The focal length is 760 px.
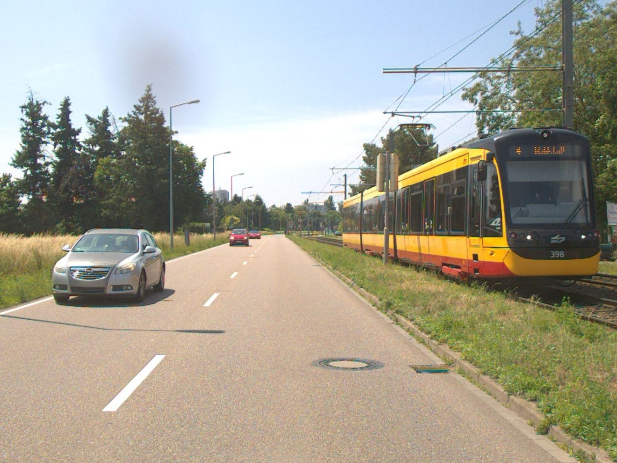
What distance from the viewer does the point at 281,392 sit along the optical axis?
23.8 feet

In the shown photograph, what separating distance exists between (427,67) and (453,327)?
21.1m

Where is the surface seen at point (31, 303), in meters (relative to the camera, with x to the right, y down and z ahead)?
(-5.76, 1.43, 15.62)

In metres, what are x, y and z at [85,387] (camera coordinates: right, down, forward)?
(-2.19, 1.46, 7.39)

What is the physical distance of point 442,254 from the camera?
20.6 meters

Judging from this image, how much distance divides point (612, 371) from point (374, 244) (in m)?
27.3

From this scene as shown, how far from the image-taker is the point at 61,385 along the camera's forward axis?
753 cm

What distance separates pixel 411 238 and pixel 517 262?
921 cm

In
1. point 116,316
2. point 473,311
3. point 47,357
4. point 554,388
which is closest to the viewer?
point 554,388

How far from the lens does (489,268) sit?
16.9 m

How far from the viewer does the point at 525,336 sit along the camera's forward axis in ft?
30.2

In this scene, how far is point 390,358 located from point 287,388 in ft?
7.43

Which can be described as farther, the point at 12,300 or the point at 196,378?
the point at 12,300

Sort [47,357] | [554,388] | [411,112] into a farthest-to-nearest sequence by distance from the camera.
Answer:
1. [411,112]
2. [47,357]
3. [554,388]

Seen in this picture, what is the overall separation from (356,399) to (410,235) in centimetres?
1851

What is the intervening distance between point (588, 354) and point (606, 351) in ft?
0.71

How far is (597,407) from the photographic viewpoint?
564 cm

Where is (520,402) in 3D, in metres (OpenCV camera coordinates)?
(1.86, 1.43, 6.68)

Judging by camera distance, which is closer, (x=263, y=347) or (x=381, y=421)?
(x=381, y=421)

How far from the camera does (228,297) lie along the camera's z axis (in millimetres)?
17425

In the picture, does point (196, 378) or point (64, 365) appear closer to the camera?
point (196, 378)

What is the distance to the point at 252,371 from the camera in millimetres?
8426

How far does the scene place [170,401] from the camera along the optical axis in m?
6.85
